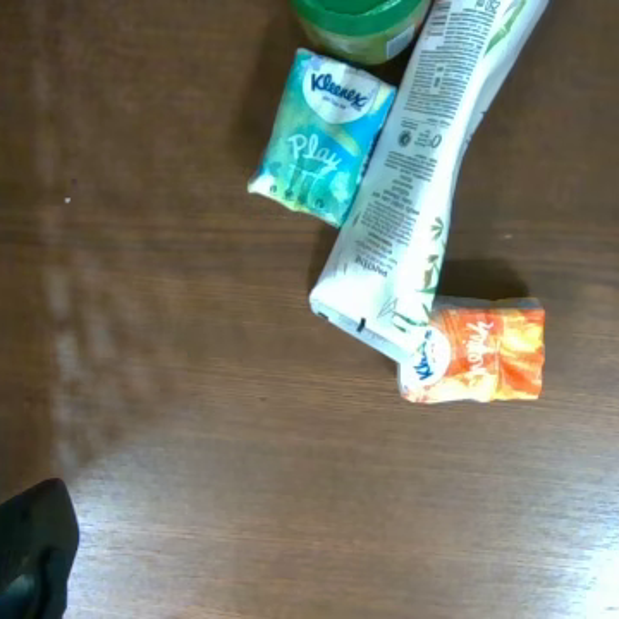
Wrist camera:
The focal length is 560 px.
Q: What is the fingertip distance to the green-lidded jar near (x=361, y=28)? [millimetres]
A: Distance from the claw tips to the green-lidded jar near (x=361, y=28) is estimated at 196mm.
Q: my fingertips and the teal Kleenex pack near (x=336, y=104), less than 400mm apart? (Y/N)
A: Y
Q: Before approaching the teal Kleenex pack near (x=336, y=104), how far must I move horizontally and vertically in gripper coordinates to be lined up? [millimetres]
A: To center the teal Kleenex pack near (x=336, y=104) on the tool axis, the gripper moves 8mm to the left and 43mm up.
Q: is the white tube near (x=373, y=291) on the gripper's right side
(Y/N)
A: Y
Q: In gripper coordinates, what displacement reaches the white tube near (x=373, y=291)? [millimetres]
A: Using the gripper's own axes, the move from the fingertips to the white tube near (x=373, y=291) is 10mm to the right, 42mm down and 185mm forward.
